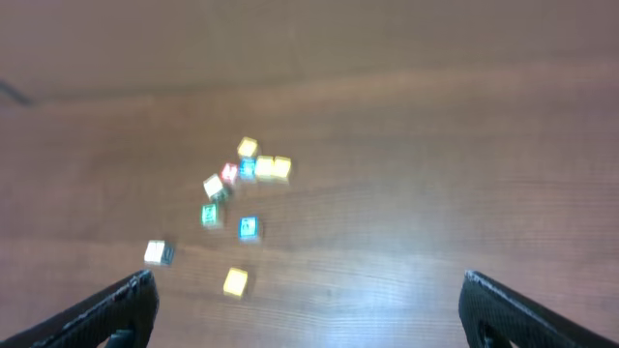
The camera depth at the pale yellow block at pixel (235, 283) is forty-six centimetres.
Projected onto the approach axis, the distance from the fingertips to the blue-faced wooden cube at pixel (248, 225) comes to thirty-four centimetres.
Measured against the claw, the blue-faced wooden cube at pixel (248, 225) lies left.
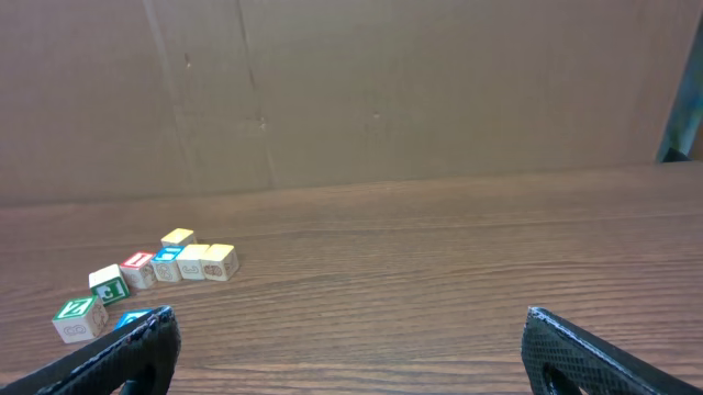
The camera depth at the white block at pixel (191, 254) is forty-two centimetres.
Measured against the claw, the white block at pixel (191, 254) lies left.
